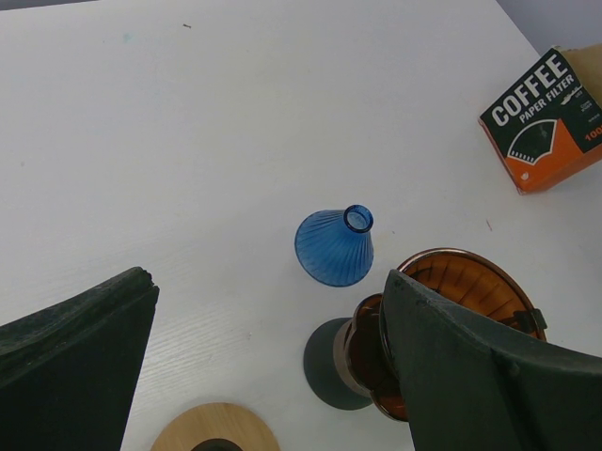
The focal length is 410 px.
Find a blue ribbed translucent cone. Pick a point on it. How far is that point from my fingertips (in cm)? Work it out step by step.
Where the fingertips would meet: at (267, 275), depth ~ 14.9 cm
Blue ribbed translucent cone: at (334, 248), depth ~ 42.8 cm
Forward = object depth - fingertip depth = 42.8 - 14.9 = 27.9 cm
Right of the fingertips ~ 6.2 cm
Down from the fingertips ~ 0.3 cm
Distance = sqrt(forward**2 + right**2 + down**2) = sqrt(27.9**2 + 6.2**2 + 0.3**2) = 28.6 cm
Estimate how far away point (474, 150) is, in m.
0.580
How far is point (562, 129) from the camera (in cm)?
49.7
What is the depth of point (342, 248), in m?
0.424
